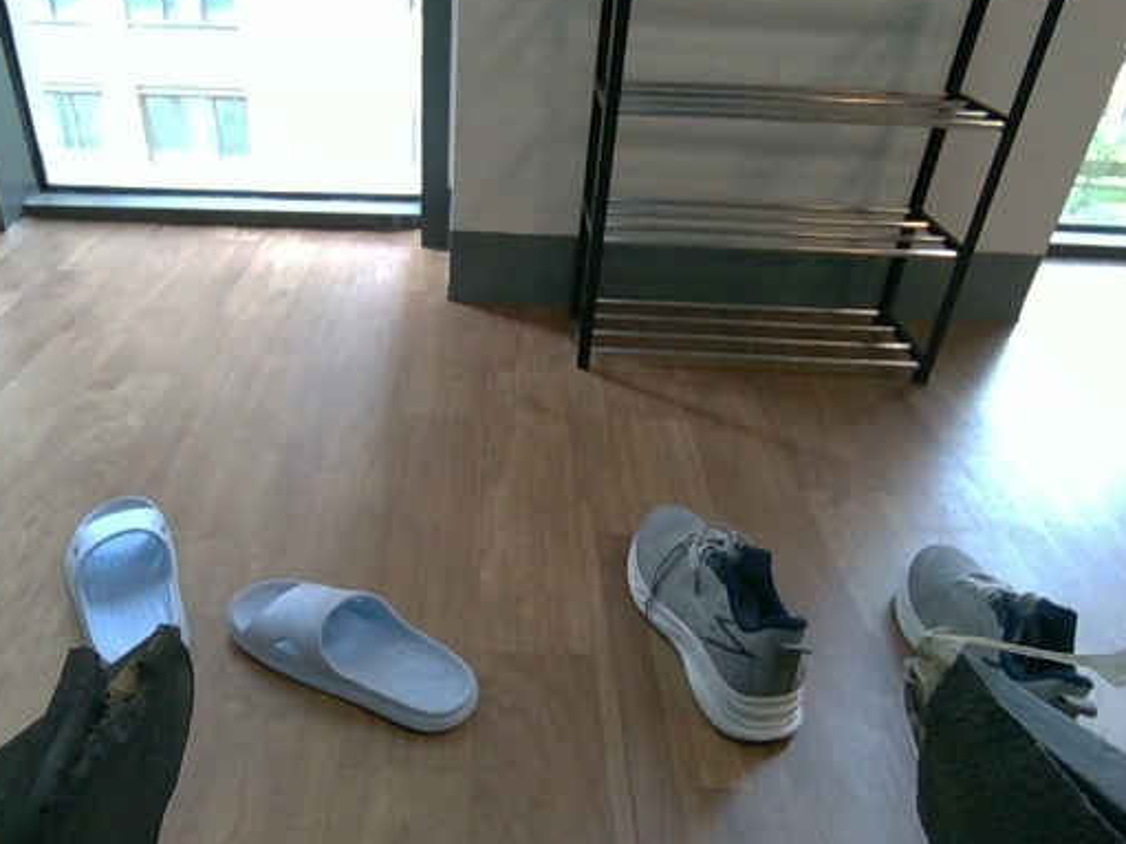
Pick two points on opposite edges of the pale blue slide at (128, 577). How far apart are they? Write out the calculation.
True size ~ 9.5 cm
Endpoints: (71, 593), (177, 565)
Apparent size = sqrt((177 - 71)**2 + (593 - 565)**2) = 110 px
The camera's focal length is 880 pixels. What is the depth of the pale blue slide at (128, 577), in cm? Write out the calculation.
Distance = focal length * true size / apparent size = 880 * 9.5 / 110 = 76.0 cm
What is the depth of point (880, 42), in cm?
123.9
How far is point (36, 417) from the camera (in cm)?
110.0
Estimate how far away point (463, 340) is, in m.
1.314
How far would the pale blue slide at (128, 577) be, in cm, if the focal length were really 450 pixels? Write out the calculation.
Distance = focal length * true size / apparent size = 450 * 9.5 / 110 = 38.9 cm
